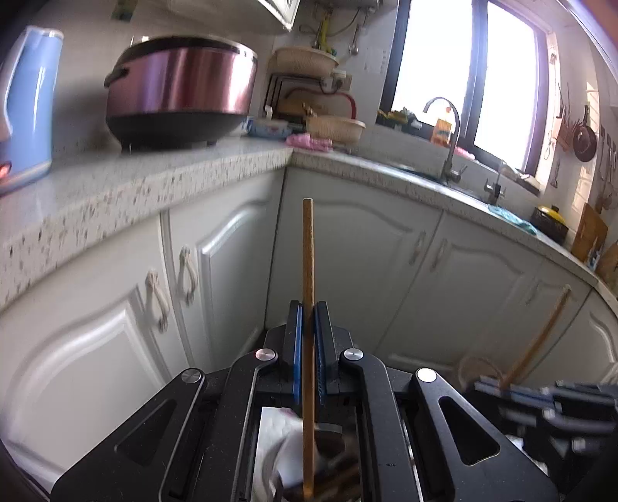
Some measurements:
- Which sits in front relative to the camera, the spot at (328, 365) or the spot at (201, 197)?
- the spot at (328, 365)
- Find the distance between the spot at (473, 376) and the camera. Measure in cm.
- 68.1 cm
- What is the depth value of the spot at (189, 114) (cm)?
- 30.2 cm
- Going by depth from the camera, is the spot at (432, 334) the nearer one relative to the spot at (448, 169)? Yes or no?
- yes
